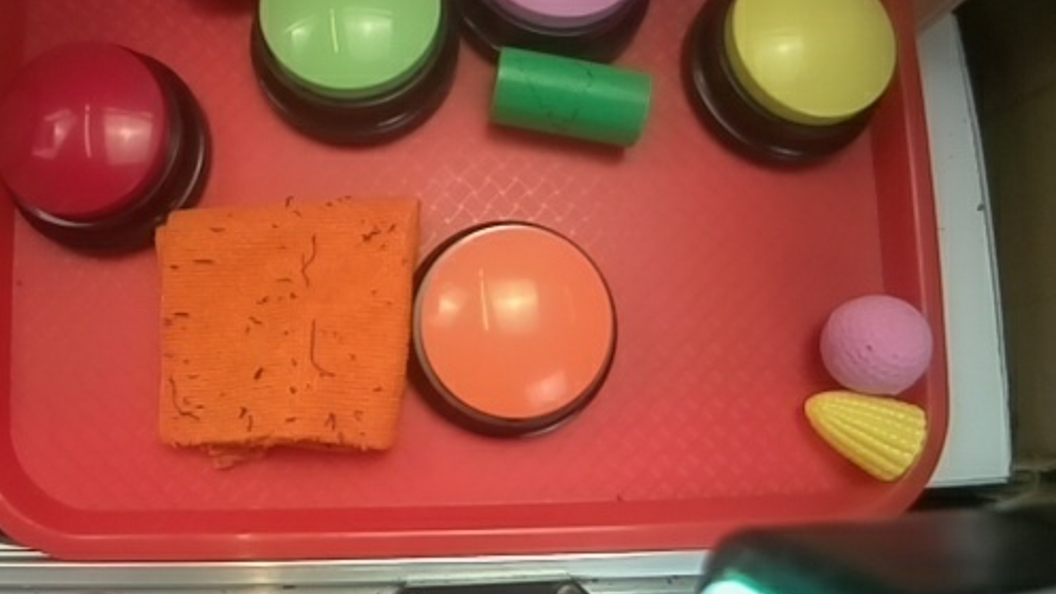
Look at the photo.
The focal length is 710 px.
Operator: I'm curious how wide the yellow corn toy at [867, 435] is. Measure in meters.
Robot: 0.03 meters
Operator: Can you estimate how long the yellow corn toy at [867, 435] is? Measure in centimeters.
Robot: 4 centimeters
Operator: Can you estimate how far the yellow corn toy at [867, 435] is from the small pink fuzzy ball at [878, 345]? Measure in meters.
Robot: 0.04 meters
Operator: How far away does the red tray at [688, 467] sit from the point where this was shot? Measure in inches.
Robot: 12 inches
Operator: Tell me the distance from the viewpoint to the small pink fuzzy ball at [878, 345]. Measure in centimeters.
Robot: 26 centimeters
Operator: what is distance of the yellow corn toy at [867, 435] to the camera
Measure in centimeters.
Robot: 27 centimeters
